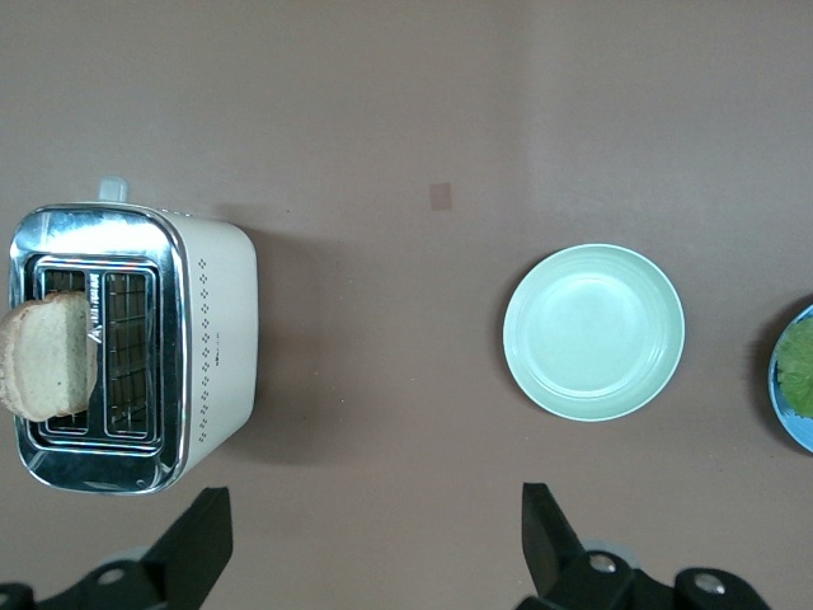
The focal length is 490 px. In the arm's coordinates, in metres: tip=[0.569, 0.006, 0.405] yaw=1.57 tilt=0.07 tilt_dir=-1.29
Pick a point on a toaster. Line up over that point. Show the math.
Toaster: at (128, 347)
Where the gripper would land: (424, 326)
Error right in the picture ≈ -0.247 m
Error up in the picture ≈ 0.009 m (measured in the arm's xy plane; from this camera angle, the point appears below the landing spot)
Picture right, in the arm's axes = (cos(yaw), sin(yaw)) = (cos(1.57), sin(1.57)) = (0.001, 1.000)
Picture up, in the arm's axes = (-sin(yaw), cos(yaw)) = (-1.000, 0.001)
Move = error right · picture right + error up · picture up = -0.247 · (0.001, 1.000) + 0.009 · (-1.000, 0.001) = (-0.009, -0.247) m
Goal = tip + move = (0.569, 0.006) + (-0.009, -0.247) = (0.560, -0.241) m
Length of the move = √((-0.009)² + (-0.247)²) = 0.247 m
Already lined up (within 0.02 m)? 0.247 ≥ 0.02, so no
